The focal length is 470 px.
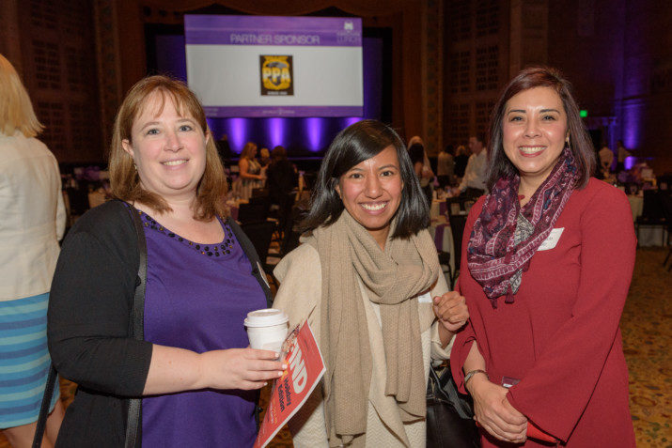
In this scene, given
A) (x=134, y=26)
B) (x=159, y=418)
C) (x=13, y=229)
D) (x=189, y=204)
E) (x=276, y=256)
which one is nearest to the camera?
(x=159, y=418)

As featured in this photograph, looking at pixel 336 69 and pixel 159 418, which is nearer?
pixel 159 418

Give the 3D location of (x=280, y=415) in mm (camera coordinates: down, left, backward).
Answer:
(417, 121, -1017)

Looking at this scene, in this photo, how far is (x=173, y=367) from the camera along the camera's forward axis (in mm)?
1083

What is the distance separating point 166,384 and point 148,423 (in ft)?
0.67

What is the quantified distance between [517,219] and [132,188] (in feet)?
3.95

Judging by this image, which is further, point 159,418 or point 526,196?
point 526,196

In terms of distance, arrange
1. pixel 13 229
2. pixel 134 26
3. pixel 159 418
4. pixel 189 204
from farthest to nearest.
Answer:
pixel 134 26 > pixel 13 229 > pixel 189 204 > pixel 159 418

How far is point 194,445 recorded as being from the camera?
125cm

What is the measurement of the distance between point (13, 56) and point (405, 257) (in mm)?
10905

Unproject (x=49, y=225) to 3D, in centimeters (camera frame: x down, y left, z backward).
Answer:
(1, 136, -222)

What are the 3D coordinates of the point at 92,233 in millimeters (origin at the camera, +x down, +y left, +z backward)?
(23, 586, -1125)

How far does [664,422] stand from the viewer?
305 cm

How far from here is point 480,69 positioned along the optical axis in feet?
44.1

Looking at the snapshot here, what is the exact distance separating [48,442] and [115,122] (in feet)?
5.67

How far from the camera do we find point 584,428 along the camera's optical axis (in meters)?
1.39

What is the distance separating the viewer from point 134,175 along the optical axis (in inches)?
55.1

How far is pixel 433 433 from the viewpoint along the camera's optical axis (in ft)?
5.60

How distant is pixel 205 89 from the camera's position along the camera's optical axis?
13594mm

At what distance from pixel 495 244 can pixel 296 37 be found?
1324 cm

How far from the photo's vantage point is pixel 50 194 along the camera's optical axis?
2.22 meters

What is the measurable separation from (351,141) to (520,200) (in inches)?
24.3

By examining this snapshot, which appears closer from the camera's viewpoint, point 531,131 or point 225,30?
point 531,131
